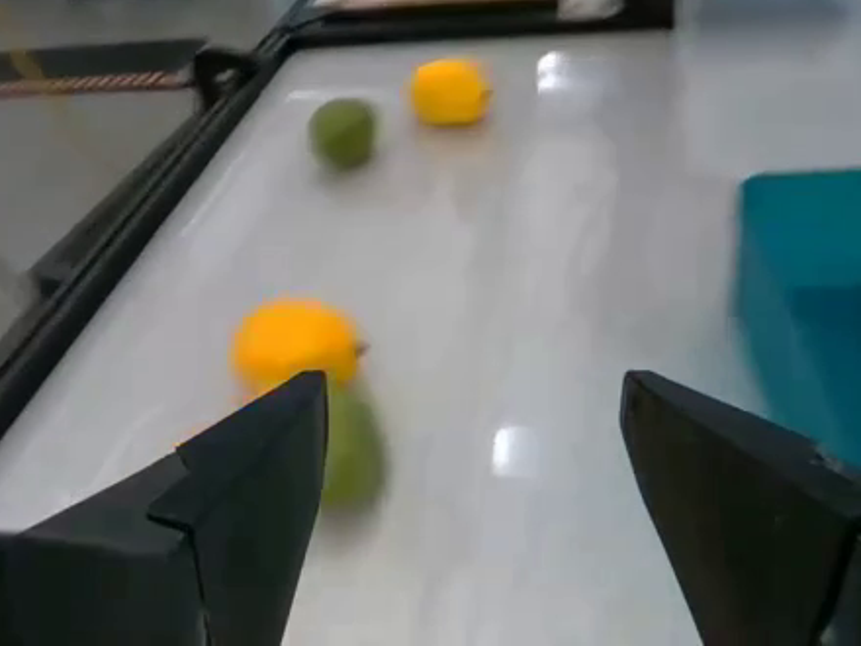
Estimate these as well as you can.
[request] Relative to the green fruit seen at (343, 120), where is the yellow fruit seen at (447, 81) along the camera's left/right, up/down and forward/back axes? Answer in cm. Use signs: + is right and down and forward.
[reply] +7.7, -3.8, +2.5
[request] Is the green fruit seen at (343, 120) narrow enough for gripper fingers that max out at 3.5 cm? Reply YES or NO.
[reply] NO
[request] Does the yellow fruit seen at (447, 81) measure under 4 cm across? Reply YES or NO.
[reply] NO
